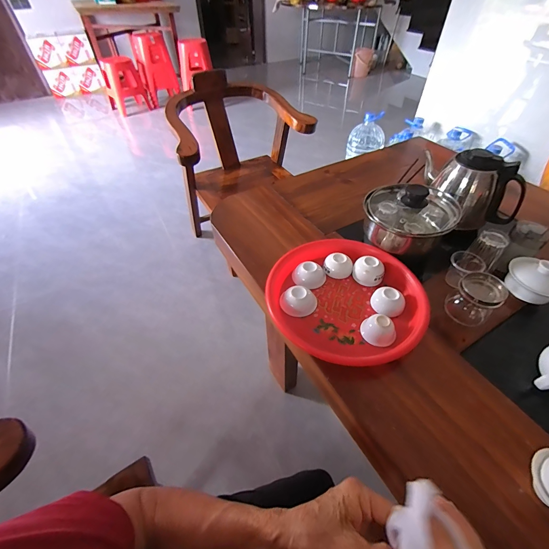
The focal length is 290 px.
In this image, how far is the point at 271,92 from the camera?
4.421 ft

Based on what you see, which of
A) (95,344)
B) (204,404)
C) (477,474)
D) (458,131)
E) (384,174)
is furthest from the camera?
(458,131)

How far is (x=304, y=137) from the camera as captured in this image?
2562 millimetres

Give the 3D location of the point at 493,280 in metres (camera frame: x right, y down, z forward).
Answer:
(0.335, 0.010, 0.447)

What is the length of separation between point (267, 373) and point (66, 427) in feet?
2.40

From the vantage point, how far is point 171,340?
1263mm

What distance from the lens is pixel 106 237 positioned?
179.7 centimetres

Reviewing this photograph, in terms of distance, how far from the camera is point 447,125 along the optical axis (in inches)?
70.91

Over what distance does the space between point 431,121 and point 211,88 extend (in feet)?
4.50

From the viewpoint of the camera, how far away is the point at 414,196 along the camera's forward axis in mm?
504

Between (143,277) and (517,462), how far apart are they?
1.54 m

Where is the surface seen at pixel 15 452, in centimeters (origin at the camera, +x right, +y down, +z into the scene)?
(-37.5, 25.8, 42.3)

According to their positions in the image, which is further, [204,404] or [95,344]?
[95,344]

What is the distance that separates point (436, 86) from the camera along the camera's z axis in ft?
5.76

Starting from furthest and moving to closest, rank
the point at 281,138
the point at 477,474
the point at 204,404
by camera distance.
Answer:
the point at 281,138
the point at 204,404
the point at 477,474

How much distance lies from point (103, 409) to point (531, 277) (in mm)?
1308

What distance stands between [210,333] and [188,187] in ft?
2.30

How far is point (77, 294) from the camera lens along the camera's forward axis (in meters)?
1.45

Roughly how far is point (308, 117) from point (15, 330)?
1665 mm

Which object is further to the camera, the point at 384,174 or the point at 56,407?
the point at 56,407

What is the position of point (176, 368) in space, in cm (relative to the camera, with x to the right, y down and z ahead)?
(-39.0, 37.4, 116.7)

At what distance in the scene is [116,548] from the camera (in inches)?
9.17

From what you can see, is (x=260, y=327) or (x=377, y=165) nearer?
(x=377, y=165)
